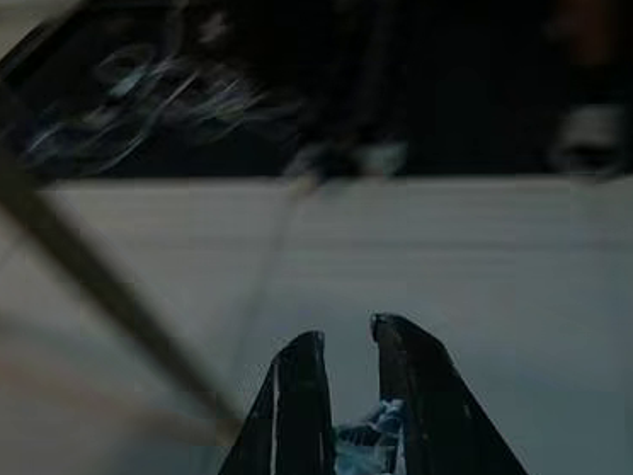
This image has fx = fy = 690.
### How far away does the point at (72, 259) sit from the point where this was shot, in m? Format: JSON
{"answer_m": 0.694}

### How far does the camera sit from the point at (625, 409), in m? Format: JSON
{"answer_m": 0.913}

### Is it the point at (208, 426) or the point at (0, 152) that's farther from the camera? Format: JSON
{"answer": "point at (208, 426)"}

